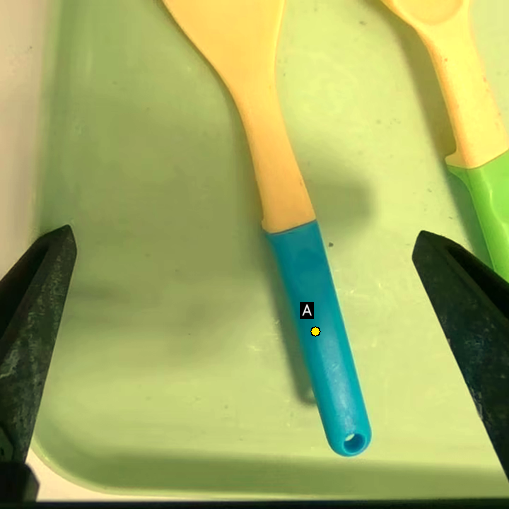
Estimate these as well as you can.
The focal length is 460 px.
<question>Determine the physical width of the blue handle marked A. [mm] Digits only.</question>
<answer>14</answer>
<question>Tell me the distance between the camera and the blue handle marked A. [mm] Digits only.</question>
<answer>133</answer>
